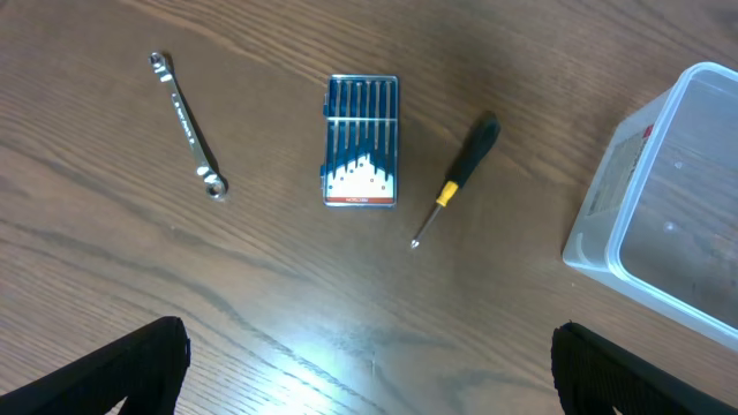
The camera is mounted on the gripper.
Q: How far laterally do the gripper fingers have to travel to be aligned with the silver wrench at <216, 189>? Write numbers in words.
A: Left fifteen centimetres
Q: How far forward, along the gripper's axis, is the silver wrench at <216, 189> from the tips of the jaws? Write numbers in words.
A: Twenty-seven centimetres
Q: If you want to line up with the black-and-yellow screwdriver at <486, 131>, is it a left or a right move?
A: Right
Q: Robot self-check: advance 39 centimetres in gripper direction; still short of the black-and-yellow screwdriver? (Y/N)
A: N
